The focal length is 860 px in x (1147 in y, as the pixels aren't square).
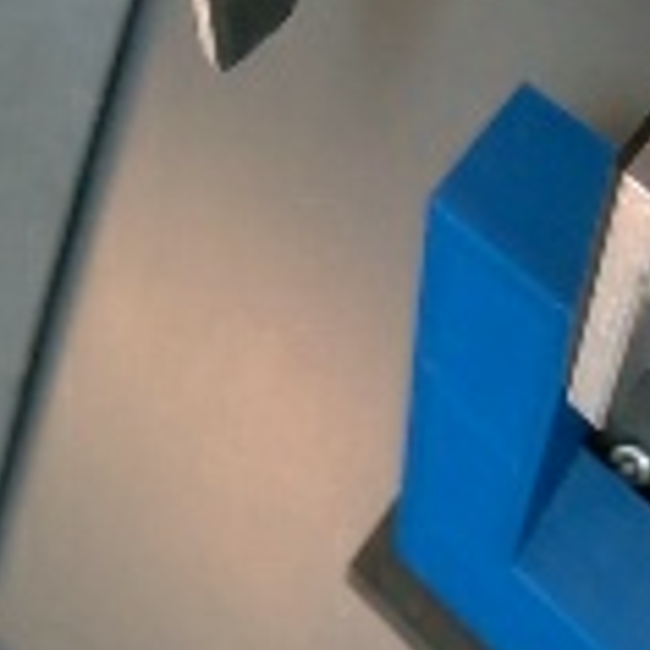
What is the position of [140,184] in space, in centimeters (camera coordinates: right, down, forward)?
(-6.3, -3.6, 29.9)

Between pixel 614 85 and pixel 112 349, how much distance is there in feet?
0.603

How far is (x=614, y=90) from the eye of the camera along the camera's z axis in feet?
0.711

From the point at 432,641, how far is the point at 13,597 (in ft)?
0.665

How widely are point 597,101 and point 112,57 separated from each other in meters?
0.161

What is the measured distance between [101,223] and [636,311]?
228 millimetres

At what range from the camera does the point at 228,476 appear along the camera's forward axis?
287 mm

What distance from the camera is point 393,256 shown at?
0.824 feet

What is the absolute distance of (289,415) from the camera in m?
0.273

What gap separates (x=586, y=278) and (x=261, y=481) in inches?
6.69

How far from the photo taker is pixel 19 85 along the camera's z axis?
0.290 meters

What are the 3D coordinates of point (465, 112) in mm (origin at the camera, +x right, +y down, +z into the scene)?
(39, -44, 237)

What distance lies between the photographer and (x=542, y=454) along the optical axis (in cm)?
15.6

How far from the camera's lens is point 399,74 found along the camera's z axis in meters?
0.247

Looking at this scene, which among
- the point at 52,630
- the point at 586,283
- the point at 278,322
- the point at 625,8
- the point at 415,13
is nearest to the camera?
the point at 586,283

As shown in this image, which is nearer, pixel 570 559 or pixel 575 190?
pixel 575 190

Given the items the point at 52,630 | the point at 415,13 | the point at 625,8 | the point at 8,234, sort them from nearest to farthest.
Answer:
the point at 625,8 < the point at 415,13 < the point at 8,234 < the point at 52,630

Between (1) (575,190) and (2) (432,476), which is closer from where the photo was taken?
(1) (575,190)

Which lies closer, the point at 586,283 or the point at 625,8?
the point at 586,283

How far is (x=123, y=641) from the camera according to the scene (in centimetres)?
31.6

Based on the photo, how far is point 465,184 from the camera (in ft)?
0.475

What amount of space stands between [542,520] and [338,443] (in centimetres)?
8.9

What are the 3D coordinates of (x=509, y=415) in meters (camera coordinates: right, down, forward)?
(0.034, 0.013, 0.157)
